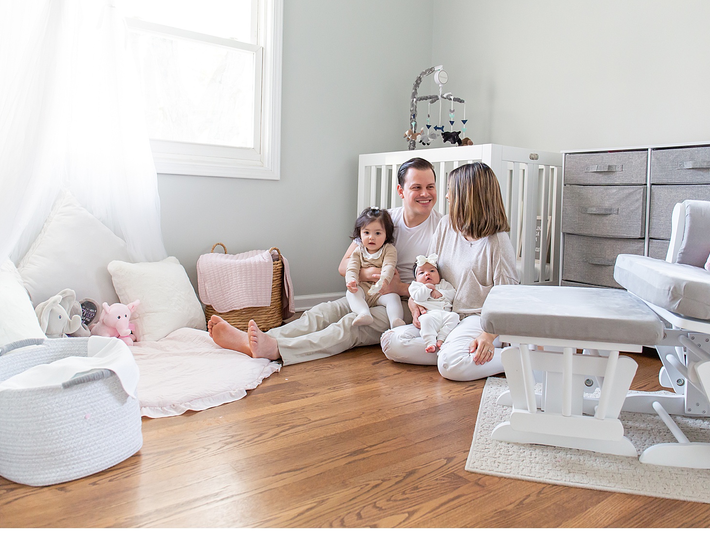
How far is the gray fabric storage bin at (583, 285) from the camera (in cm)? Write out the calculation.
Edges: (560, 281), (608, 288)
Physical span: about 22.2 cm
Span in the image = sqrt((608 - 560)^2 + (288 - 281)^2) = 49 px
Focal length: about 520 px
Distance from the camera = focal length * physical span / span in the image = 520 * 22.2 / 49 = 235.6 cm
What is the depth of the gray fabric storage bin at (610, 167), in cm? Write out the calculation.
Edges: (563, 169), (646, 167)
Physical span: about 36.1 cm
Span in the image = sqrt((646 - 563)^2 + (169 - 167)^2) = 83 px
Distance from the camera = focal length * physical span / span in the image = 520 * 36.1 / 83 = 226.2 cm
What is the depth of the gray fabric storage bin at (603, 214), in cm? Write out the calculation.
Edges: (562, 211), (644, 212)
Physical span: about 35.9 cm
Span in the image = sqrt((644 - 562)^2 + (212 - 211)^2) = 82 px
Distance from the camera = focal length * physical span / span in the image = 520 * 35.9 / 82 = 227.7 cm
